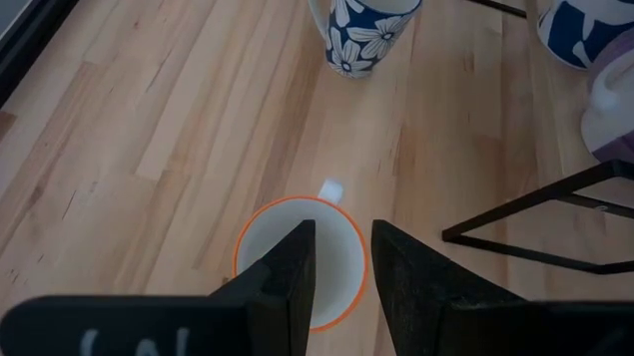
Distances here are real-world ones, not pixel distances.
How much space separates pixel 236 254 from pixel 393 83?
306mm

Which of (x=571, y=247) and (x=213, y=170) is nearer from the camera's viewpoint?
(x=213, y=170)

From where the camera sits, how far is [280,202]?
0.213 meters

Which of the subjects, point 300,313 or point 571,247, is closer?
point 300,313

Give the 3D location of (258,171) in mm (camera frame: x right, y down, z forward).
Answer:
(-60, -7, 331)

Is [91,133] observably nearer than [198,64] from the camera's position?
Yes

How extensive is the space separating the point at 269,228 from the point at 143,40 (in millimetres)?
288

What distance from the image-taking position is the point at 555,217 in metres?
0.383

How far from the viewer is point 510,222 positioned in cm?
36.8

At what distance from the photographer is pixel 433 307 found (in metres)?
0.062

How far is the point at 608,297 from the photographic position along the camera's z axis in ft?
1.173

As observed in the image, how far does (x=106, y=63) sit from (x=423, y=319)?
0.397 m

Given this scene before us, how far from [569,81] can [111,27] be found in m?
0.449

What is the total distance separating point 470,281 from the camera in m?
0.065

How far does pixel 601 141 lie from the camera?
0.702 ft

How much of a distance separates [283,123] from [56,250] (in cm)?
23.5

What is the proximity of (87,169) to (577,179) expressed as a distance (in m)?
0.390

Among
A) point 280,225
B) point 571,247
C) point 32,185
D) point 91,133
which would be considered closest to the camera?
point 280,225

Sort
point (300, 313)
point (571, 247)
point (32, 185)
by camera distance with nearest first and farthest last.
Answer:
point (300, 313) < point (32, 185) < point (571, 247)

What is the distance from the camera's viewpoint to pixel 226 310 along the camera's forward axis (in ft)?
0.113

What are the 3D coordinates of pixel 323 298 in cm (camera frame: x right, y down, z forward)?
(0.5, 7.8, 20.6)

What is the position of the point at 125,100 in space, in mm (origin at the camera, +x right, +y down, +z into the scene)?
(-196, -80, 330)

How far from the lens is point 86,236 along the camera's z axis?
27.8 cm
